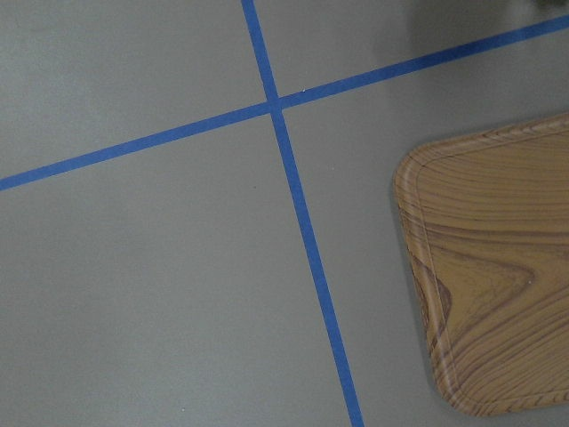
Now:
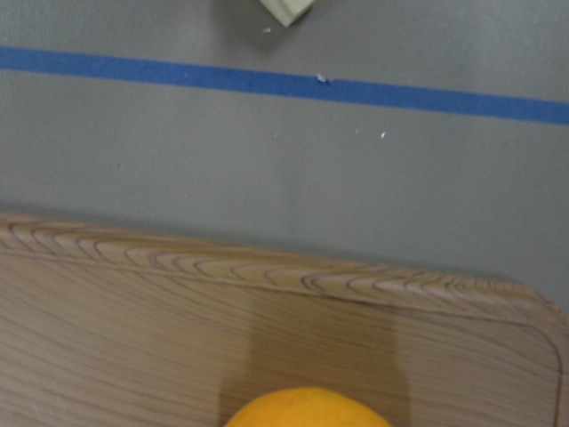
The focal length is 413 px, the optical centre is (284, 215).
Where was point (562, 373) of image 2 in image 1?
out of view
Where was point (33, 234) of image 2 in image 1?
[494, 134]
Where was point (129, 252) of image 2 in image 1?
[545, 125]
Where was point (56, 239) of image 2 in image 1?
[507, 133]
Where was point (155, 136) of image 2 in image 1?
[522, 69]
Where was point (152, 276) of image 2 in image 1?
[562, 132]
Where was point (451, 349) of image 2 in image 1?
out of view
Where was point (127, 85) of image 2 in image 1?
[497, 49]
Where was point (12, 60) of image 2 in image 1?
[433, 60]
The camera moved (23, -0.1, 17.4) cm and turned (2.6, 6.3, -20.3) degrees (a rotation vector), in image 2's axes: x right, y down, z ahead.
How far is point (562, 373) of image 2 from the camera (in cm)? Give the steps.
In image 1: out of view, so can't triangulate
Depth ≈ 15.9 cm
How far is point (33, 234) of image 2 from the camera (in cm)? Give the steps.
In image 1: (494, 134)
Lens distortion: small
Without the rotation = (494, 134) rotated by (-2.6, -6.3, 20.3) degrees = (451, 222)
Parallax in x = 451 − 33 = 418 px
Pixels from centre = 451 − 284 = 167 px
Depth = (focal length × move right − pixels from centre × move ahead) / parallax = (413 × 23 − 167 × 17.4) / 418 = (9499 − 2905.8) / 418 = 6593.2 / 418 = 15.8 cm
